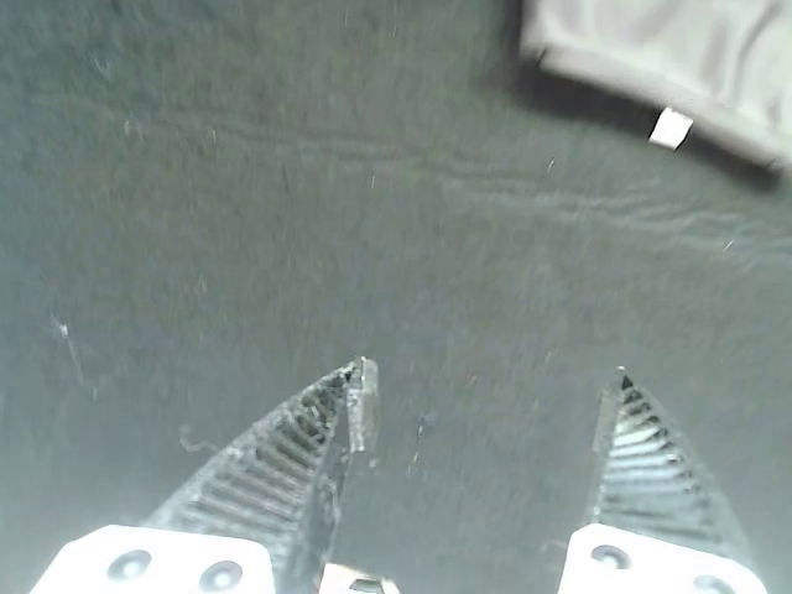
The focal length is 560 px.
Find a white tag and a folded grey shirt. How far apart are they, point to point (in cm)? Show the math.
White tag: pixel (671, 128), depth ≈ 27.2 cm
Folded grey shirt: pixel (693, 63), depth ≈ 23.5 cm
Difference across the image ≈ 1.9 cm
Depth difference = 27.2 - 23.5 = 3.7 cm
Straight-line distance = √(difference across the image² + depth difference²) = √(1.9² + 3.7²) = 4.2 cm
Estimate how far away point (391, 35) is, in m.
0.262
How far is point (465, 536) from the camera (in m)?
0.292
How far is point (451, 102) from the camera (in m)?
0.266
